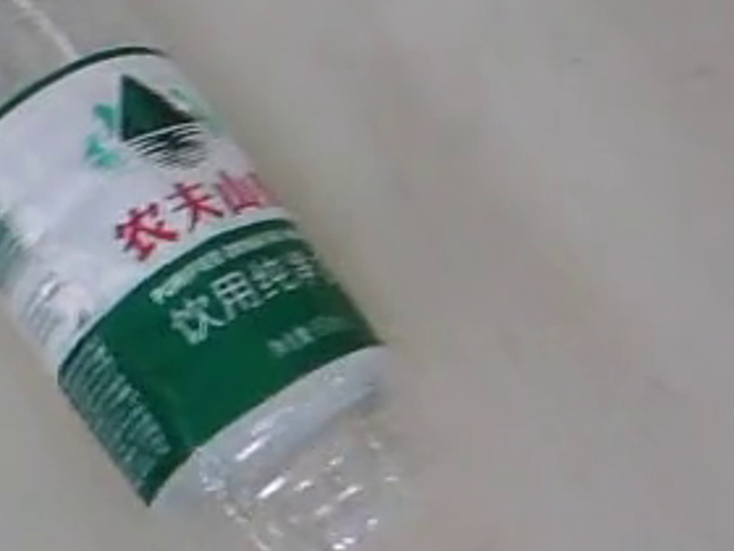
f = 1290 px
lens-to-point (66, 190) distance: 285 mm
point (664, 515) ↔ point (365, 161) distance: 119 mm
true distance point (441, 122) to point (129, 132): 93 mm
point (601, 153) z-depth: 341 mm
